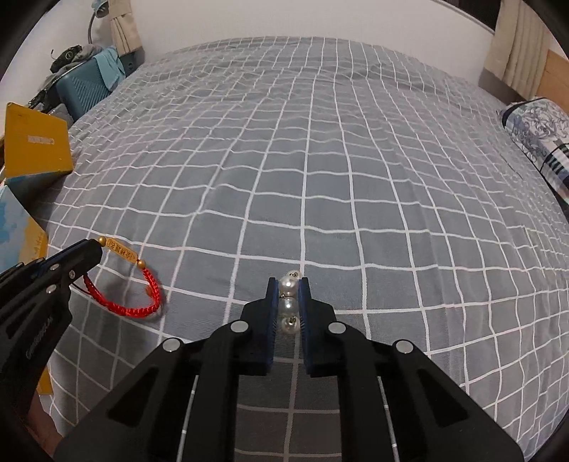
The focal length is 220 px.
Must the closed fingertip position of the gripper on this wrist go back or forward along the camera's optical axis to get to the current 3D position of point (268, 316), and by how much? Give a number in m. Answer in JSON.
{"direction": "back", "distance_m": 0.048}

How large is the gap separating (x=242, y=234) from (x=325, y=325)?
0.392 ft

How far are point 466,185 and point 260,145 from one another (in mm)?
301

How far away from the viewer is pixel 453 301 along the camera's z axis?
0.142m

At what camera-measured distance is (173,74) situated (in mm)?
559

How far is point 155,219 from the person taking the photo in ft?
0.617

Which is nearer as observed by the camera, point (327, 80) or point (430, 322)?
point (430, 322)

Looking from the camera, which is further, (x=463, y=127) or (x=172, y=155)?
(x=463, y=127)

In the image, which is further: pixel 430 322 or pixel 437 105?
pixel 437 105

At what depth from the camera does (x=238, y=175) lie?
8.86 inches

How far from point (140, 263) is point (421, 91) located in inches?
30.82

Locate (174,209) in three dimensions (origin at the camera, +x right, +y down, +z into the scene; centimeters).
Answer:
(-11.5, -2.2, 19.5)

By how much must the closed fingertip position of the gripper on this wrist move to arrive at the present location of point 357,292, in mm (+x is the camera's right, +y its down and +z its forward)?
(48, 8, 23)

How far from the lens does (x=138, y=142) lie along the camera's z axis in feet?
0.946

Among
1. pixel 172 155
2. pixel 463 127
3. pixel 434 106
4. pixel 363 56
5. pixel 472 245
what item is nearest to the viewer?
pixel 472 245

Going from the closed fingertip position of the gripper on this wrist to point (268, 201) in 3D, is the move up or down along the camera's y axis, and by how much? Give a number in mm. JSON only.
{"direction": "up", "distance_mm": 65}

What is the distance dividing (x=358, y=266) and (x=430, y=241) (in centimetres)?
8.2

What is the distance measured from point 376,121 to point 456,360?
37.9cm

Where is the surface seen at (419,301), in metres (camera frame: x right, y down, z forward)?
(0.101, 0.055, 0.146)

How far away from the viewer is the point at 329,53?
0.559m

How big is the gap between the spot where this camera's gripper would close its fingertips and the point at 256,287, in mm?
34

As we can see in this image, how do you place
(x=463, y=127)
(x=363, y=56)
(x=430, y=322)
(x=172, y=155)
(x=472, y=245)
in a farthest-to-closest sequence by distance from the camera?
(x=363, y=56) > (x=463, y=127) > (x=172, y=155) > (x=472, y=245) > (x=430, y=322)

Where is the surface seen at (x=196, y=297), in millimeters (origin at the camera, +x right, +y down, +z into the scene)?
(-69, 49, 145)

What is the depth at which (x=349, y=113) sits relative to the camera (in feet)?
1.147

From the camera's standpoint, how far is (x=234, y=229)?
0.181 meters

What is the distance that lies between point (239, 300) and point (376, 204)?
15.2 cm

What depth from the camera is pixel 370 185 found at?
8.62 inches
